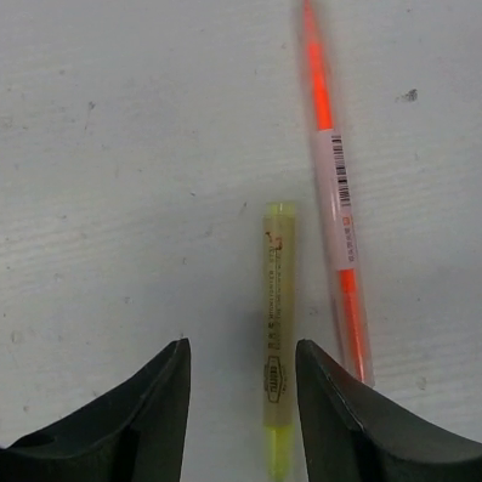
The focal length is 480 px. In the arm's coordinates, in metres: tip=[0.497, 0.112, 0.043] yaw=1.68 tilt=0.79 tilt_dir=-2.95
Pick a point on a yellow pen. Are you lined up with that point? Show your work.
Yellow pen: pixel (276, 338)
Where the gripper would land if it went straight down: (248, 313)
Offset right in the image ≈ 0.010 m
Offset up in the image ≈ -0.009 m
Image right, in the arm's axes = (cos(yaw), sin(yaw)) = (cos(1.68), sin(1.68)) = (-0.109, 0.994)
Image up, in the arm's axes = (-sin(yaw), cos(yaw)) = (-0.994, -0.109)
Move = offset right · image right + offset up · image up = 0.010 · (-0.109, 0.994) + (-0.009) · (-0.994, -0.109) = (0.008, 0.011) m
Goal = tip + move = (0.497, 0.112) + (0.008, 0.011) = (0.505, 0.123) m
Distance to move = √(0.008² + 0.011²) = 0.014 m
Lined up (within 0.02 m)? 0.014 < 0.02, so yes
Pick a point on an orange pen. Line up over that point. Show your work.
Orange pen: pixel (334, 192)
Where the gripper would land if it went straight down: (248, 313)
Offset right in the image ≈ 0.030 m
Offset up in the image ≈ 0.044 m
Image right, in the arm's axes = (cos(yaw), sin(yaw)) = (cos(1.68), sin(1.68)) = (-0.109, 0.994)
Image up, in the arm's axes = (-sin(yaw), cos(yaw)) = (-0.994, -0.109)
Move = offset right · image right + offset up · image up = 0.030 · (-0.109, 0.994) + 0.044 · (-0.994, -0.109) = (-0.047, 0.025) m
Goal = tip + move = (0.497, 0.112) + (-0.047, 0.025) = (0.450, 0.137) m
Distance to move = √((-0.047)² + 0.025²) = 0.053 m
Already lined up (within 0.02 m)? 0.053 ≥ 0.02, so no
